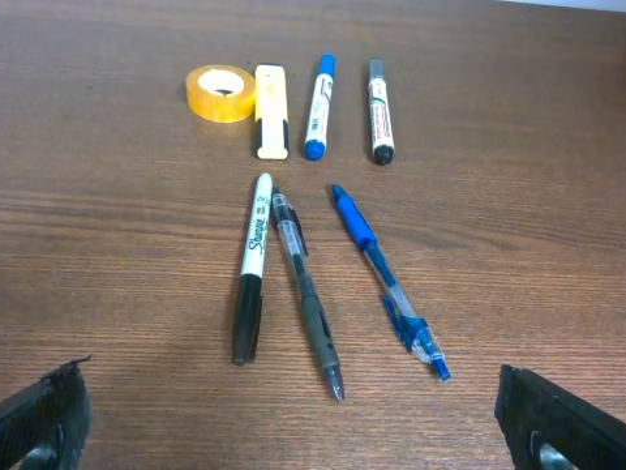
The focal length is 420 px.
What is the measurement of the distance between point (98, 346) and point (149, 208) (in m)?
0.10

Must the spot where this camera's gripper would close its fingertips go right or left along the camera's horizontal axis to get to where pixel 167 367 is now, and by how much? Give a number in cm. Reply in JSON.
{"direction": "left", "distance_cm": 6.9}

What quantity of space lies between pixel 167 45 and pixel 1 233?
0.801 feet

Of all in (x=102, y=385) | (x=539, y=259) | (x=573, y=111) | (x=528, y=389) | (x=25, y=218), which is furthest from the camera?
(x=573, y=111)

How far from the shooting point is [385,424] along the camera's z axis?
8.13 inches

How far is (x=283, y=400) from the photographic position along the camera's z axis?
20.7 centimetres

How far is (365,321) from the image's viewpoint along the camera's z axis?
0.24 metres

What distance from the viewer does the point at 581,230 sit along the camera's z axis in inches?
12.27

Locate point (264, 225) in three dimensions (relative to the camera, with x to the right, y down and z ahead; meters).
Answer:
(-0.030, -0.006, 0.259)

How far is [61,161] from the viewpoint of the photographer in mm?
287

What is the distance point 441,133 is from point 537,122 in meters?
0.10

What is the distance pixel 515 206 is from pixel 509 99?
0.15 meters

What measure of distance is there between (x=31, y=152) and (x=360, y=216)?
23.3cm

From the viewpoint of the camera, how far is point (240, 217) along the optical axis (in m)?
0.28

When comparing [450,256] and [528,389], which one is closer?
[528,389]

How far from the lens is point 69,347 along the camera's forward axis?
20.8 centimetres

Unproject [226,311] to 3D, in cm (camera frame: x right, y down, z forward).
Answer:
(-4.8, 4.2, 23.2)

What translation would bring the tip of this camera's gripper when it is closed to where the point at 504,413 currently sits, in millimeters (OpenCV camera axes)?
(46, 5, 0)

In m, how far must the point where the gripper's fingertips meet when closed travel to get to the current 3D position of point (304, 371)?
0.13

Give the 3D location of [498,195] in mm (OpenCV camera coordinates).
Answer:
(140, -30, 324)

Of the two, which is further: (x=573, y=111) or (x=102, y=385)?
(x=573, y=111)

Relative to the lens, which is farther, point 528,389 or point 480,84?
point 480,84

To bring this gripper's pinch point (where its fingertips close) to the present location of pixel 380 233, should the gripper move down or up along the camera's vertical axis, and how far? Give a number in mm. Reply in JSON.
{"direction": "up", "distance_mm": 36}

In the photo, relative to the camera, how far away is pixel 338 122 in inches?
13.99

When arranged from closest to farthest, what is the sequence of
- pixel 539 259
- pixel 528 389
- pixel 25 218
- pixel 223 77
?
1. pixel 528 389
2. pixel 25 218
3. pixel 539 259
4. pixel 223 77

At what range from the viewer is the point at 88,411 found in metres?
0.09

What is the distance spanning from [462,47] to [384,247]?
0.32 metres
